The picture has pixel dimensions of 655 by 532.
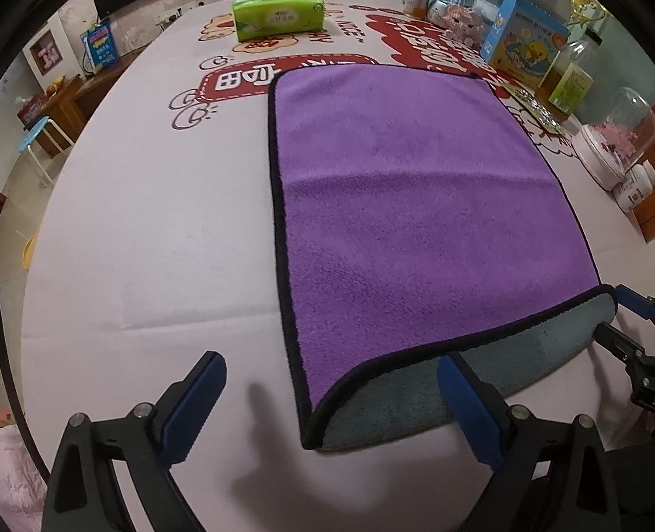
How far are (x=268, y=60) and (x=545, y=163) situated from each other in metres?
0.348

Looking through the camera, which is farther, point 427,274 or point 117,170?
point 117,170

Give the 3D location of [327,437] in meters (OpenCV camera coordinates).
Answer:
(0.000, 0.079, 0.105)

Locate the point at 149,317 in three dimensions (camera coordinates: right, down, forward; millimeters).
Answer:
(-112, 31, 139)

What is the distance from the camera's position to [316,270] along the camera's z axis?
150 millimetres

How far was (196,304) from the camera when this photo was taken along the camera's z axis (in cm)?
14.4

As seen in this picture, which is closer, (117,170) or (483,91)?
(117,170)

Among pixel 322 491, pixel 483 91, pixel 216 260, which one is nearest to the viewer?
pixel 322 491

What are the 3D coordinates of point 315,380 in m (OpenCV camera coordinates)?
(-0.006, 0.058, 0.128)

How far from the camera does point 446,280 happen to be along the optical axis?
0.498 feet

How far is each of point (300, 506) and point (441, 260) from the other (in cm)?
17.0

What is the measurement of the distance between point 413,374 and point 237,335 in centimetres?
9.5

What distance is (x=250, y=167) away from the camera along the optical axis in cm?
18.3

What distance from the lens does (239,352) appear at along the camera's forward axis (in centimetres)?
13.6

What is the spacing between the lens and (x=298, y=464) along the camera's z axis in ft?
0.377

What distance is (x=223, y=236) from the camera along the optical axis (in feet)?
0.529

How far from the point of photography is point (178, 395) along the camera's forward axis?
7.4cm

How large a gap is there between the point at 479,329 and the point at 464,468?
0.295 ft

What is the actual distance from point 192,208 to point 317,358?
0.131 m

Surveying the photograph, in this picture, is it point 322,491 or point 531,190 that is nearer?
point 322,491

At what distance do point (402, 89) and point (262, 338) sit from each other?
0.266 m

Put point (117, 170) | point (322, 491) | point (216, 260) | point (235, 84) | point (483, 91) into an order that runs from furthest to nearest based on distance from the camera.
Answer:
point (483, 91)
point (235, 84)
point (117, 170)
point (216, 260)
point (322, 491)

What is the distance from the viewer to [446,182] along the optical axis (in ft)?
0.598
